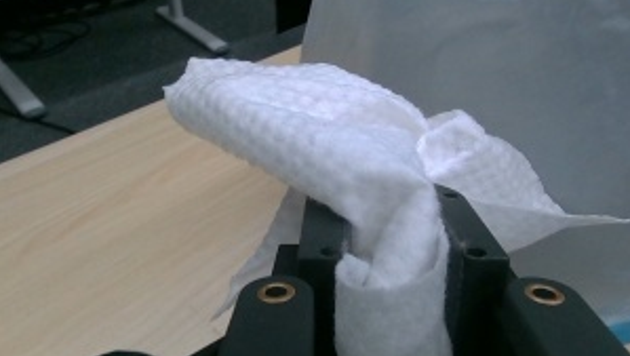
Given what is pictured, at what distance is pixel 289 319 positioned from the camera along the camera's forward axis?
0.212 ft

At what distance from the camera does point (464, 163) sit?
0.404ft

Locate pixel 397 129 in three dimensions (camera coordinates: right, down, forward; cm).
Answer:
(2.2, -1.3, 12.2)

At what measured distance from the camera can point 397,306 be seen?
71 millimetres

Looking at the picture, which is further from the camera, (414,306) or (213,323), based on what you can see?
(213,323)

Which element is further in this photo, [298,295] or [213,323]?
[213,323]

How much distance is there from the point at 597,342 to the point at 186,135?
44.5cm

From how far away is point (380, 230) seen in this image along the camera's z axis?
0.089 metres

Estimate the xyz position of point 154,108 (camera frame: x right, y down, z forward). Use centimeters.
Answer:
(-17.0, -7.4, 49.9)

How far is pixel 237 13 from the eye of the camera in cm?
222.3

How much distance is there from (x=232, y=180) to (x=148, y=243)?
94 mm

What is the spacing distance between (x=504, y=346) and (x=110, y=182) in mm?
402

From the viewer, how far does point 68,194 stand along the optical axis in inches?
15.73

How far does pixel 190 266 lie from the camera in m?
0.351

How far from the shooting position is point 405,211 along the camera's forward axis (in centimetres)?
8.6

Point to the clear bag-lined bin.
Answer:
(578, 95)

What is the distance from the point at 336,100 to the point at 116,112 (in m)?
1.638

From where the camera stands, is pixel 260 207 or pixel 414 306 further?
pixel 260 207
